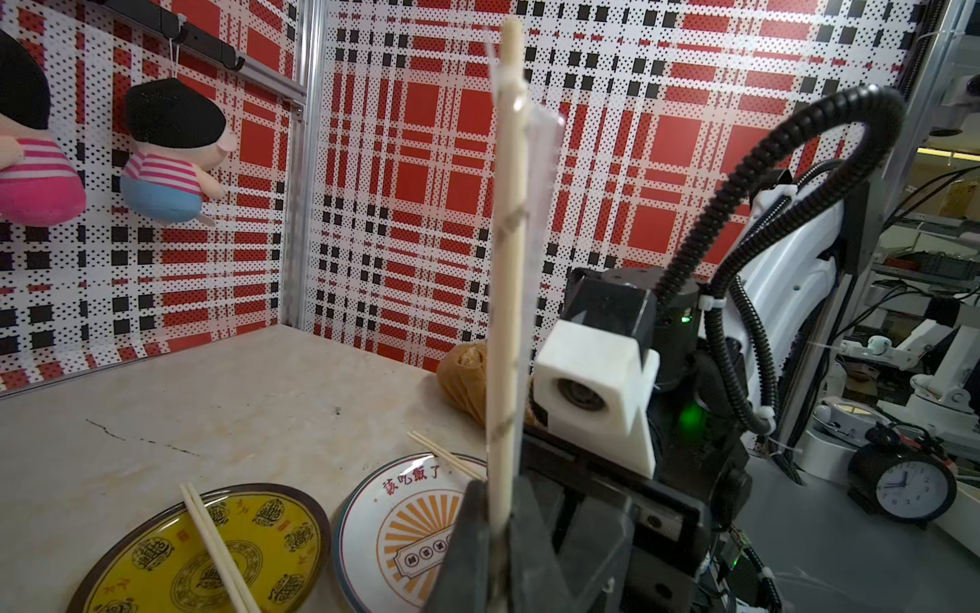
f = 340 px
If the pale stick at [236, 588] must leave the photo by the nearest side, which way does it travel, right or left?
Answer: left
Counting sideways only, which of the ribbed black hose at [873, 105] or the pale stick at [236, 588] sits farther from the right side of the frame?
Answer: the pale stick
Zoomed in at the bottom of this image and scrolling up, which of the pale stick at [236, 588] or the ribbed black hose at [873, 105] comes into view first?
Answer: the pale stick
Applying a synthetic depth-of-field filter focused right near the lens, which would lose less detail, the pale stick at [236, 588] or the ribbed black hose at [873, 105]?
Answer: the ribbed black hose
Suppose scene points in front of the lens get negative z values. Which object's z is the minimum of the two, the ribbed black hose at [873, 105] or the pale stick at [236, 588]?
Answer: the pale stick
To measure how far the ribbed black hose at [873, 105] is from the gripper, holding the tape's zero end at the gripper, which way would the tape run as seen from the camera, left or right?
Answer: right
